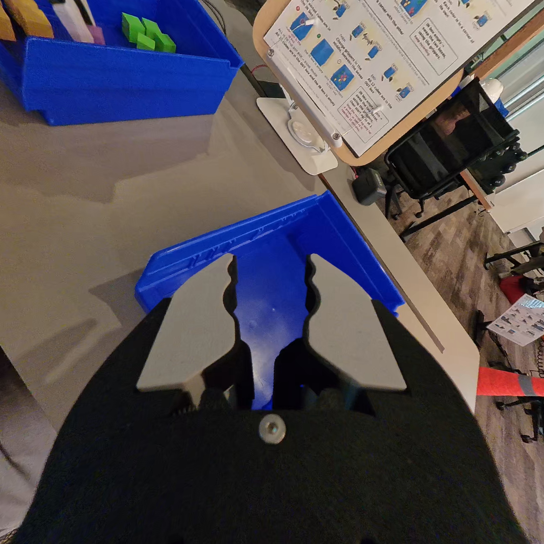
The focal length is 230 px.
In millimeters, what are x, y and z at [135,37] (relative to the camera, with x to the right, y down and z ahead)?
(-234, -400, 390)

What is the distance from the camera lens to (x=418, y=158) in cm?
181.2

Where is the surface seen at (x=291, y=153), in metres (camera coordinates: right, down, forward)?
(0.045, -0.274, 0.527)

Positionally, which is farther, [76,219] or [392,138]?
[392,138]

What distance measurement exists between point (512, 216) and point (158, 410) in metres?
7.300

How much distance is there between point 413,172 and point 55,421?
2339 mm

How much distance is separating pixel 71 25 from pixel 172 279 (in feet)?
0.950

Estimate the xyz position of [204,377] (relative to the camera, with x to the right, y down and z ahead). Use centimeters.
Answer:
(-1.9, 3.0, 6.5)

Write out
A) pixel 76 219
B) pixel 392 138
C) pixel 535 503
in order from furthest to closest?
pixel 535 503 > pixel 392 138 > pixel 76 219

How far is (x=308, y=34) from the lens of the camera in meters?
0.409

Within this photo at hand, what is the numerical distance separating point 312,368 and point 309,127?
2.246 ft

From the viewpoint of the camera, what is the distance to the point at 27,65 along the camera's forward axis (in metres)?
0.211

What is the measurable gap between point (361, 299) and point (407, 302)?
1.793 ft

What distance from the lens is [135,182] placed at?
0.305 meters

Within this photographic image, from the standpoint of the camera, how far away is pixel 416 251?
7.895 ft

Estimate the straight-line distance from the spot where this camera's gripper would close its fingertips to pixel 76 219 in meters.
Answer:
0.248

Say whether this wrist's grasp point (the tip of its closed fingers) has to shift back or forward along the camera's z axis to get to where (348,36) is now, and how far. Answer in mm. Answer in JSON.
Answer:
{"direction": "forward", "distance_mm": 254}

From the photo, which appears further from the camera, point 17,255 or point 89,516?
point 17,255

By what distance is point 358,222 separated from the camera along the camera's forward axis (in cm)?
57.6

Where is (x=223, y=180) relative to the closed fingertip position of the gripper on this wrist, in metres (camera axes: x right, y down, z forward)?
(-0.082, -0.147, 0.245)

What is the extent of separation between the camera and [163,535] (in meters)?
0.037

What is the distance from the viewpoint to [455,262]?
2881 mm

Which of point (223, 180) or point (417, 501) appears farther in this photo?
point (223, 180)

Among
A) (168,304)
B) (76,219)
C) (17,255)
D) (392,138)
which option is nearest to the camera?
(168,304)

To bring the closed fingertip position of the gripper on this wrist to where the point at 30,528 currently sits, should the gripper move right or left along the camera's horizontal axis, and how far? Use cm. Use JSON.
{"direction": "left", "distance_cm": 4.2}

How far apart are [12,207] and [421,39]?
62.3 cm

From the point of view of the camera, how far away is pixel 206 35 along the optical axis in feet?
1.238
